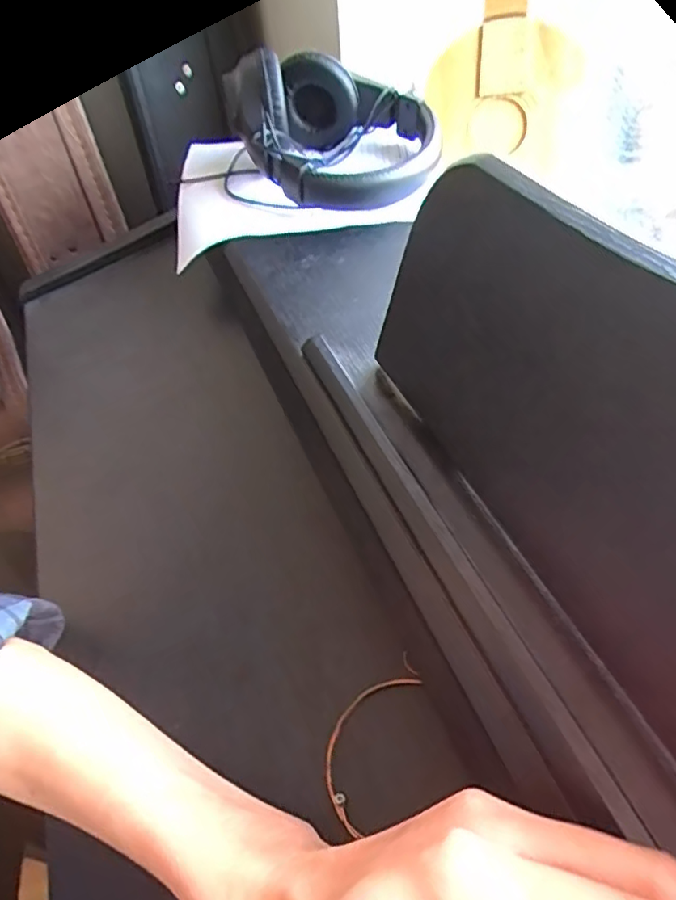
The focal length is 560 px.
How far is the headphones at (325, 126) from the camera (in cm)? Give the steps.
Edges: (222, 76), (429, 175)
Physical span ≈ 20.9 cm
Span in the image = √((429 − 222)² + (175 − 76)²) = 229 px
Distance = focal length × physical span ÷ span in the image = 560 × 20.9 ÷ 229 = 51.1 cm
